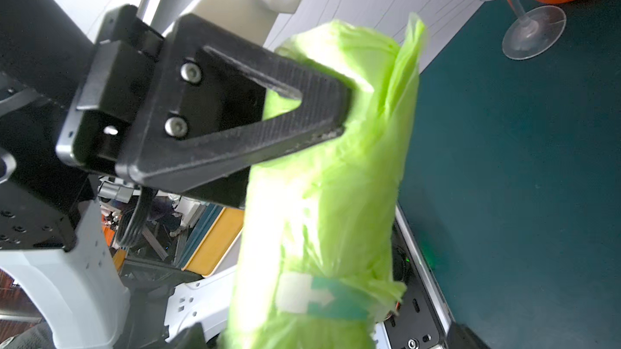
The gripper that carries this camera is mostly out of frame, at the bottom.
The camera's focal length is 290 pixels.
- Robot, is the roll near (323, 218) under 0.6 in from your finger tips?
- no
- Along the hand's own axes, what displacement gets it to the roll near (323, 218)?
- right: 0.1 in, then up: 1.5 in, then forward: 0.6 in
